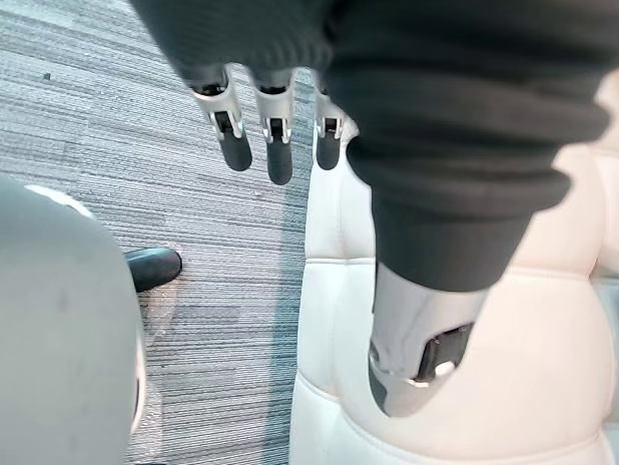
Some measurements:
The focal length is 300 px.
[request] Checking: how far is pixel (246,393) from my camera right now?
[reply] around 559 mm
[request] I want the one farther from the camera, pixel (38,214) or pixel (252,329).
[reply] pixel (252,329)
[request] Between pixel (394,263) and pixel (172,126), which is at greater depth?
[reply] pixel (172,126)
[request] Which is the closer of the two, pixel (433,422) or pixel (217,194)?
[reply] pixel (433,422)
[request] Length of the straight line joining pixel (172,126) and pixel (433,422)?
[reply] around 606 mm
